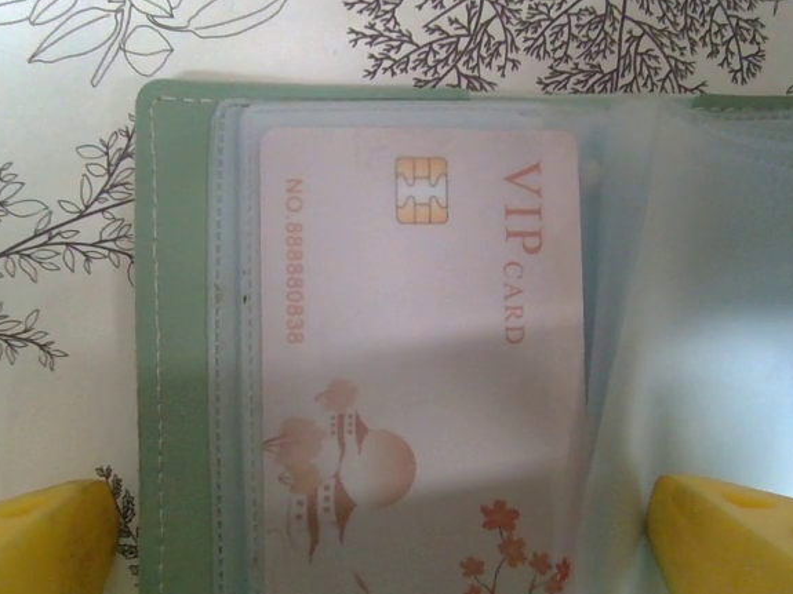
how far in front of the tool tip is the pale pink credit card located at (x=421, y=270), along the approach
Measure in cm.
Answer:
1.6 cm ahead.
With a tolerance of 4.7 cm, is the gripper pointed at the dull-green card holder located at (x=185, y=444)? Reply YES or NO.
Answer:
YES
